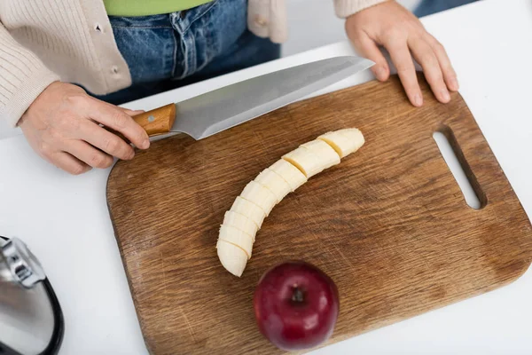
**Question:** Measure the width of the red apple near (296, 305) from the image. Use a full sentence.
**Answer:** The span of the red apple near (296, 305) from edge to edge is 7.1 cm.

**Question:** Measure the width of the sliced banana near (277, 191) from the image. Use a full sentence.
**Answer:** To fit around the sliced banana near (277, 191), the fingers should spread 2.9 cm.

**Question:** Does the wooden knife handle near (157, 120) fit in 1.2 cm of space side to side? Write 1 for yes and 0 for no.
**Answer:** 0

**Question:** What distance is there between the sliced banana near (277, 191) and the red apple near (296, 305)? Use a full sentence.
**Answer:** The real-world distance between the sliced banana near (277, 191) and the red apple near (296, 305) is approximately 12.1 cm.

